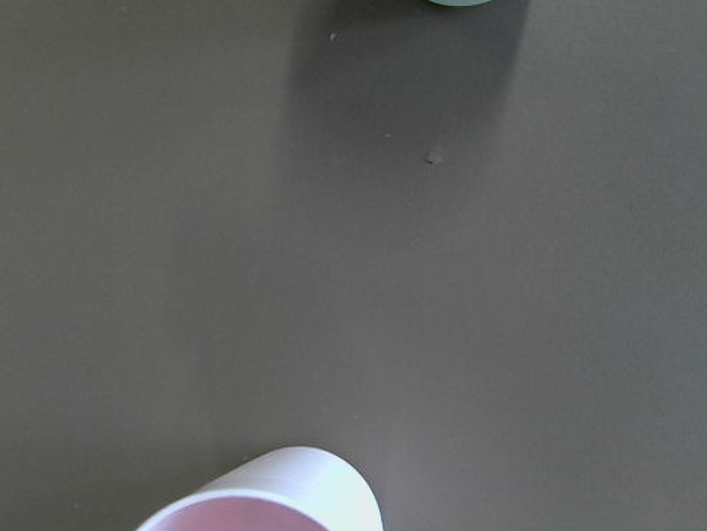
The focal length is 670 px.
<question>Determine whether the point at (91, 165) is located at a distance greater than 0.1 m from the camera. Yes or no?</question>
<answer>yes</answer>
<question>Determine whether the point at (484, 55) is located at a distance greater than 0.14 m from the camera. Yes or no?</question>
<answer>yes</answer>
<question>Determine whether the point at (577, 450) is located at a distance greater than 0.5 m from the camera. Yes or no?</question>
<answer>no</answer>
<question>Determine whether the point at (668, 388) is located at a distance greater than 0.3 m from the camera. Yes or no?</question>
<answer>no</answer>
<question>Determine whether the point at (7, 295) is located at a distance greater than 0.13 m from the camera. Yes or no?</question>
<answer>yes</answer>
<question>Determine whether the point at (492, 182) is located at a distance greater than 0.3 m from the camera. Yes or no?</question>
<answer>no</answer>
